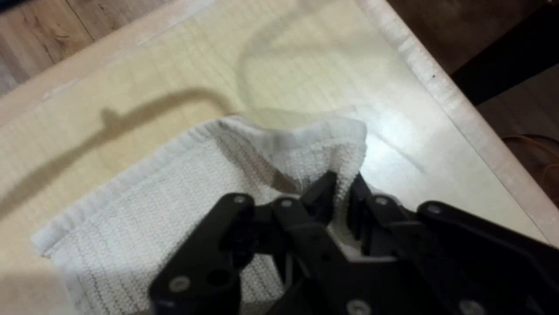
the table @ (327, 83) camera range = 0.19 m
sensor-to-towel @ (136, 218) distance = 0.17 m
depth of the point at (343, 191) = 0.15 m
estimated depth of the point at (37, 57) = 1.00 m
spatial distance the table @ (327, 83) to the towel @ (136, 218) = 0.13 m
